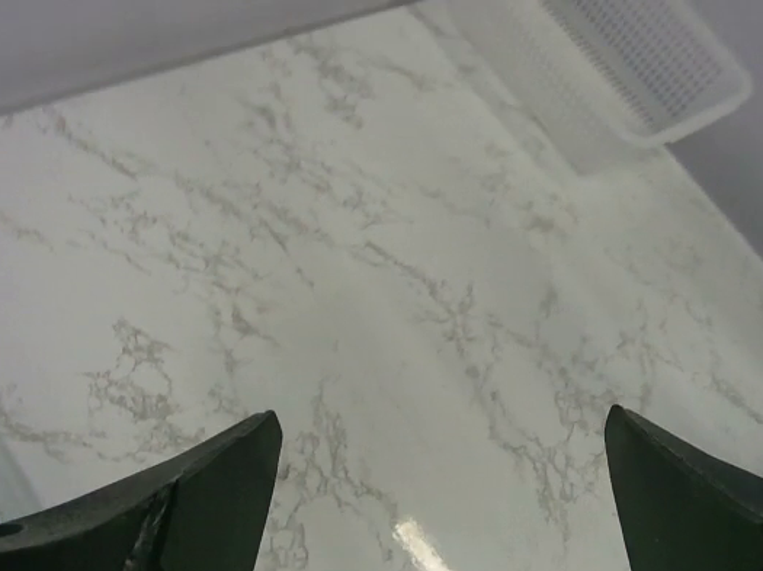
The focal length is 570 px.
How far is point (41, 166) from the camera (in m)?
0.488
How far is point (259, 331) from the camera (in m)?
0.494
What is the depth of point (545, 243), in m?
0.627
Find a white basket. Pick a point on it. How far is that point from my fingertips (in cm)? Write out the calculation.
Where the fingertips would meet: at (439, 422), depth ~ 14.9 cm
White basket: at (638, 66), depth ~ 76.5 cm
Forward = object depth - fingertip depth = 76.5 - 14.9 = 61.6 cm
Right of the fingertips ~ 26.2 cm
Down from the fingertips ~ -40.4 cm
Total distance = sqrt(forward**2 + right**2 + down**2) = sqrt(61.6**2 + 26.2**2 + (-40.4)**2) = 78.2 cm
